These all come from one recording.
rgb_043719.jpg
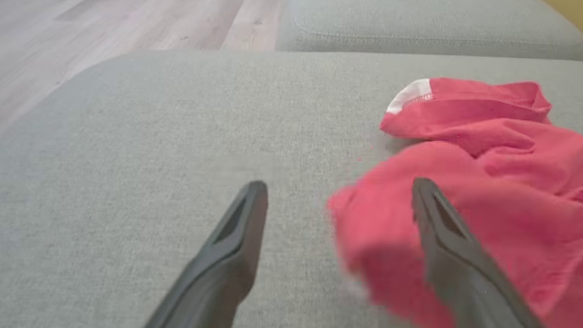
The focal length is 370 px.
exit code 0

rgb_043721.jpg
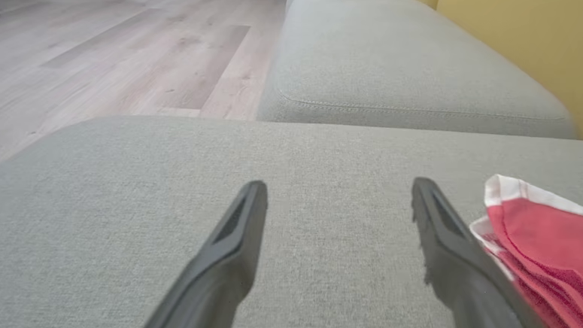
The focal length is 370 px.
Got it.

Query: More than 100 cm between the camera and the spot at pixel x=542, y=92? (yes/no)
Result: no
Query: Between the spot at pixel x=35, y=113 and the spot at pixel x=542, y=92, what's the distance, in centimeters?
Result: 142.4 cm
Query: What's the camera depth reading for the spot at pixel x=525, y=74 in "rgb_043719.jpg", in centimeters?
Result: 37.4 cm
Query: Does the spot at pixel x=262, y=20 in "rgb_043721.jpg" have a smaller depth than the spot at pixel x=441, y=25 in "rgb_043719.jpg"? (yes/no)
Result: no
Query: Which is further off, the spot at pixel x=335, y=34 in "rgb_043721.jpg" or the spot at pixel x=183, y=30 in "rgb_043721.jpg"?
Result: the spot at pixel x=183, y=30 in "rgb_043721.jpg"
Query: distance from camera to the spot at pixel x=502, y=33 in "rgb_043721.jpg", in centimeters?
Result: 91.7 cm
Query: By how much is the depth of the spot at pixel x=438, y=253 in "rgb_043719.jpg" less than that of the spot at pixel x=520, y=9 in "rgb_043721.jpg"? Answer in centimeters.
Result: 76.3 cm
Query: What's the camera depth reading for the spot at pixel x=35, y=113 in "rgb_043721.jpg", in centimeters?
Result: 125.2 cm
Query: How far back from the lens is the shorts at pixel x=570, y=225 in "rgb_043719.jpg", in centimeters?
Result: 16.9 cm
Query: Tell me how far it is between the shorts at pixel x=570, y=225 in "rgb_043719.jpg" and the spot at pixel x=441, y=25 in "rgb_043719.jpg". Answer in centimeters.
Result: 50.1 cm
